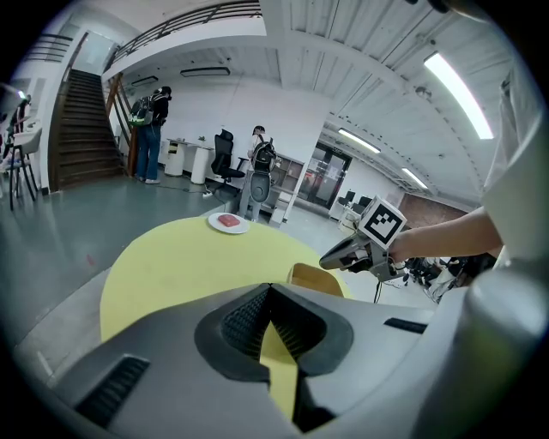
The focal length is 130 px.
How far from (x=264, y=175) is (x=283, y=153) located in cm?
88.0

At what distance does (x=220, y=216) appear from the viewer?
0.466 metres

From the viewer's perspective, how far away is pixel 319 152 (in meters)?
4.204

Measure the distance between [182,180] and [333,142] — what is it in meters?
4.344

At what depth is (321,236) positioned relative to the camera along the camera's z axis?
108.86 inches

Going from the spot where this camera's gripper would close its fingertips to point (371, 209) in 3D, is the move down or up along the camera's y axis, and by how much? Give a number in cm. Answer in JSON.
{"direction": "up", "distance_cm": 7.0}

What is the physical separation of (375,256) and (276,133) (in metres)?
2.667

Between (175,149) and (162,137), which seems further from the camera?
(162,137)

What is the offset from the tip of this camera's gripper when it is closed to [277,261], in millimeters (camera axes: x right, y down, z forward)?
(12, 70, 261)

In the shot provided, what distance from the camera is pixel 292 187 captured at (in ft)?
8.011

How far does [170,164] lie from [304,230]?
3.157 meters

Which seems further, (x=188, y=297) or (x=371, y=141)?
(x=371, y=141)

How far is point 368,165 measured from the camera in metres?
3.944

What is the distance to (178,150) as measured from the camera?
6.761 feet

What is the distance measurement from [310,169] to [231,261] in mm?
4833

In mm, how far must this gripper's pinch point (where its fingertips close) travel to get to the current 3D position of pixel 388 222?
206

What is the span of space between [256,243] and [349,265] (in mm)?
283

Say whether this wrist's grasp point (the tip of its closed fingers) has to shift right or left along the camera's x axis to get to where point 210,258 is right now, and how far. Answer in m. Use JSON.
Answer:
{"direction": "left", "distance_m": 0.154}

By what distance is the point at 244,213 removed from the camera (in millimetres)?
2199

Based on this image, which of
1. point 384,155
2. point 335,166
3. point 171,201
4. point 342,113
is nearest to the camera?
point 171,201

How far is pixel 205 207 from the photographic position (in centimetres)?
150.6

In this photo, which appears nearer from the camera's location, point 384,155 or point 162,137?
point 162,137

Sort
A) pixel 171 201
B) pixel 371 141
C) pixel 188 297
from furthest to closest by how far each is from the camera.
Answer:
pixel 371 141 > pixel 171 201 > pixel 188 297

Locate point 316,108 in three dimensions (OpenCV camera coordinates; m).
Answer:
(0.883, -2.163, 1.979)

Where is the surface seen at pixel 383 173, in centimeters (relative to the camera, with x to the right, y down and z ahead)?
(432.6, -176.7, 390.1)

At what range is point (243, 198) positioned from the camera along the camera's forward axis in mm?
2070

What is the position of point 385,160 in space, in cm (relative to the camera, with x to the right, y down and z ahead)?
(373.4, -191.0, 316.5)
